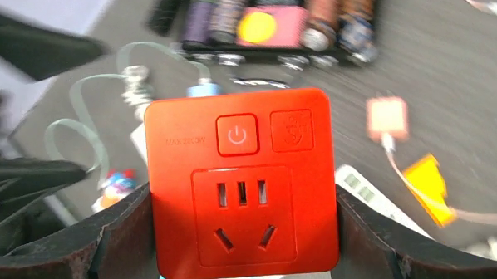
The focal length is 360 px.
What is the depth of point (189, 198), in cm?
11.3
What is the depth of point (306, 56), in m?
0.474
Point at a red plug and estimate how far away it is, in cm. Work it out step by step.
Location: (241, 145)
Endpoints: (235, 94), (250, 276)
Apparent span = √((250 − 235)² + (276 − 94)²) = 183 px
Physical span ≈ 5.8 cm
Distance from the camera = focal length × physical span / apparent span = 360 × 5.8 / 183 = 11.4 cm
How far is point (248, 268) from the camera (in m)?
0.115
